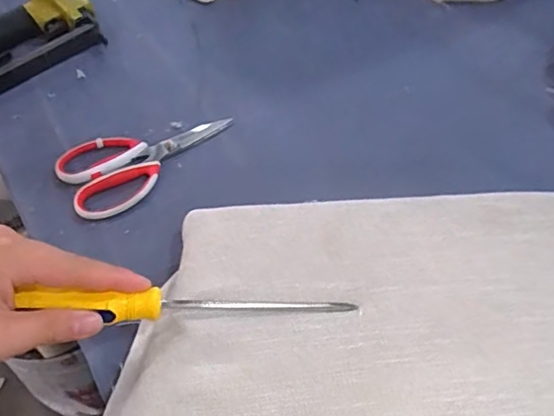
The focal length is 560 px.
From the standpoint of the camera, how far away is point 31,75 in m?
0.671

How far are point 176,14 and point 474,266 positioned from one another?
533 millimetres

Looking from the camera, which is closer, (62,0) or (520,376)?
(520,376)

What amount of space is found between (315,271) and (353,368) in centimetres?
7.9

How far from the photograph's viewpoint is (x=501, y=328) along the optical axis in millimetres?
421

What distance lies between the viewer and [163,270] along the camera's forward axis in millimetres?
539

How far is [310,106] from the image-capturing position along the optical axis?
0.646 meters

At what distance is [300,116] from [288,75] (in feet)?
0.211

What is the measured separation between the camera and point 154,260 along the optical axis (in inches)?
21.12

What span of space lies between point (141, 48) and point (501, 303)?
530 mm

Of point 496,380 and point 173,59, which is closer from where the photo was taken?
point 496,380

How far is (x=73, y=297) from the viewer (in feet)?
1.231

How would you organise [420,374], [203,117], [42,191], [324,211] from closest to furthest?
[420,374] < [324,211] < [42,191] < [203,117]

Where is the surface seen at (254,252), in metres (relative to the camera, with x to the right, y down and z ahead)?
(-0.019, 0.035, 0.446)

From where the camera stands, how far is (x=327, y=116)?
64.0 centimetres

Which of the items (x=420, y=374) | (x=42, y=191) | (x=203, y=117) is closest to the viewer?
(x=420, y=374)

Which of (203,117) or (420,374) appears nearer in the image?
(420,374)

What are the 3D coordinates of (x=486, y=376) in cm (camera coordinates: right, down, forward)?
(14.5, 11.6, 39.7)

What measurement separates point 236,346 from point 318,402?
6.8cm

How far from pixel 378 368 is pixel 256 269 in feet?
0.376

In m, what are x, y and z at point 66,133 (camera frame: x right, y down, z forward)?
(-0.247, -0.087, 0.637)

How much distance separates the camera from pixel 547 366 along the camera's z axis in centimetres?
40.6

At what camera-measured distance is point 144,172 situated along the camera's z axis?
22.75 inches
